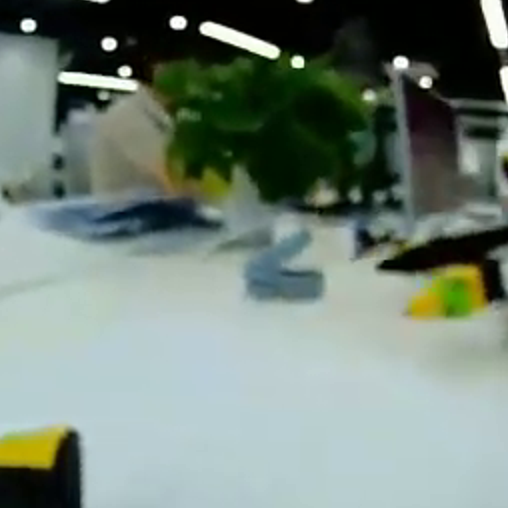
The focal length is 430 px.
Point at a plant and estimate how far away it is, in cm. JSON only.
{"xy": [283, 123], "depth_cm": 49.1}
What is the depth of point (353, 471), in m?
0.150
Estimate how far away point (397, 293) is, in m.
0.395
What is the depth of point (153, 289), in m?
0.358
